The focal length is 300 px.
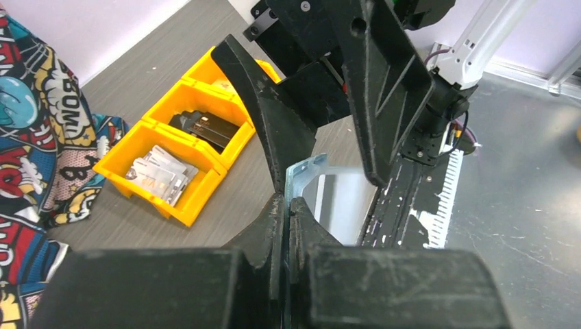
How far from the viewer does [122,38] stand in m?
0.754

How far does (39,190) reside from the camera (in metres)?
0.463

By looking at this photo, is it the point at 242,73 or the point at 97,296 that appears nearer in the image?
the point at 97,296

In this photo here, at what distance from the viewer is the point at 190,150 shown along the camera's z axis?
515 millimetres

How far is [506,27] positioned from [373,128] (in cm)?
42.9

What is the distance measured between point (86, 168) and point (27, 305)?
226 mm

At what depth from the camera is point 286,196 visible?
0.457ft

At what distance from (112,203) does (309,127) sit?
0.459m

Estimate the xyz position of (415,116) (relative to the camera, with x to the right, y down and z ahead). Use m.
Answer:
(0.075, -0.030, 0.177)

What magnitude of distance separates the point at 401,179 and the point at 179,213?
15.94 inches

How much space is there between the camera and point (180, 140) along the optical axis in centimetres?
51.3

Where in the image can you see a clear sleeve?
(340,199)

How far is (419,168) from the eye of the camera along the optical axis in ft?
1.901

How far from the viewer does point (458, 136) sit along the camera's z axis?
620mm

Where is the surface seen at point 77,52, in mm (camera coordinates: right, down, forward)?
(-486, -260, 668)

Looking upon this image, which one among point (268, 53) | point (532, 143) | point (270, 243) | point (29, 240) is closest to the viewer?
point (270, 243)

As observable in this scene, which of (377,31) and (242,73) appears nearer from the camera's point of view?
(377,31)

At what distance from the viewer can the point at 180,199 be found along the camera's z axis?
21.01 inches
